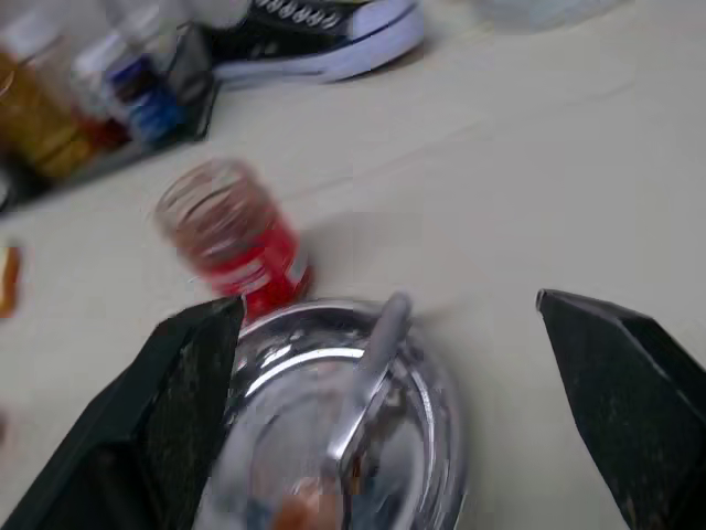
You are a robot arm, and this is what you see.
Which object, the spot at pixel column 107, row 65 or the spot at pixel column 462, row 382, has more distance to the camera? the spot at pixel column 107, row 65
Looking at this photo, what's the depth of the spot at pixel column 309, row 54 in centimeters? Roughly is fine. about 44 centimeters
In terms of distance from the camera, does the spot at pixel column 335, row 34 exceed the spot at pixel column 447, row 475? yes
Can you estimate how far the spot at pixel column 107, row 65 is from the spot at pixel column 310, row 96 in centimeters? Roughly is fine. about 22 centimeters
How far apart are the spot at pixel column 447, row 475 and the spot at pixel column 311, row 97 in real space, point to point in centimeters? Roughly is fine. about 39 centimeters
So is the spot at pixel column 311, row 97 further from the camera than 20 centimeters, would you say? yes
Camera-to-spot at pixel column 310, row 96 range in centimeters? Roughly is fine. about 45 centimeters
